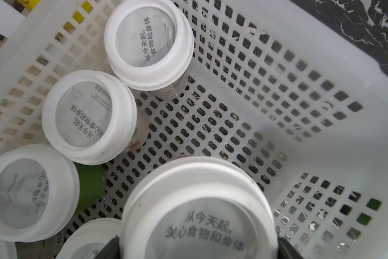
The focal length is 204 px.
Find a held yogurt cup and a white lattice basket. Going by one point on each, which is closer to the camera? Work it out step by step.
Held yogurt cup: pixel (199, 239), depth ≈ 8.7 cm
White lattice basket: pixel (324, 97), depth ≈ 14.1 cm
Depths: 8.7 < 14.1
Answer: held yogurt cup
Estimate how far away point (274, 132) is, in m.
0.213
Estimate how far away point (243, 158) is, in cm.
21.7
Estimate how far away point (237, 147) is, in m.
0.216
